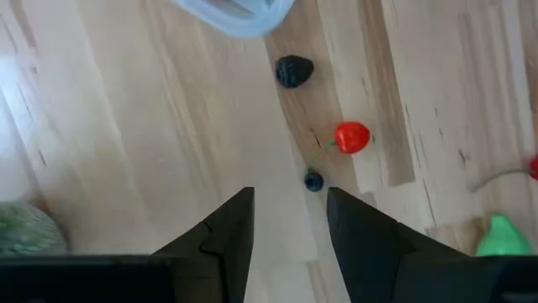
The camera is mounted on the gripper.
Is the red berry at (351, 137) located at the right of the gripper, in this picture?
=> Yes.
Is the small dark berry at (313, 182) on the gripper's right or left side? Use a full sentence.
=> The lateral correction needed for the small dark berry at (313, 182) is to the right.
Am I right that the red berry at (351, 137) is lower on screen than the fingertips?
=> No.
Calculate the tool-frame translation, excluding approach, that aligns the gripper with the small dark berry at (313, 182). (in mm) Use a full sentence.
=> The in-plane displacement from the gripper axis to the small dark berry at (313, 182) amounts to 22 mm to the right and 36 mm down.
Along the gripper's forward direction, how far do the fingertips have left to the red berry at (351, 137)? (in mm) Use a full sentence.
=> Along the gripper's pointing direction, the red berry at (351, 137) lies ahead of the fingertips by 88 mm.
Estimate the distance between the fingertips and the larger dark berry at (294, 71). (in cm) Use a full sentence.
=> Measured at the fingertips, my distance to the larger dark berry at (294, 71) is 10.9 cm.
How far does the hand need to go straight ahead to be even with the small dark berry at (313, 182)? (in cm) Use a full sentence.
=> To be level with the small dark berry at (313, 182), the gripper must still advance 9.2 cm.
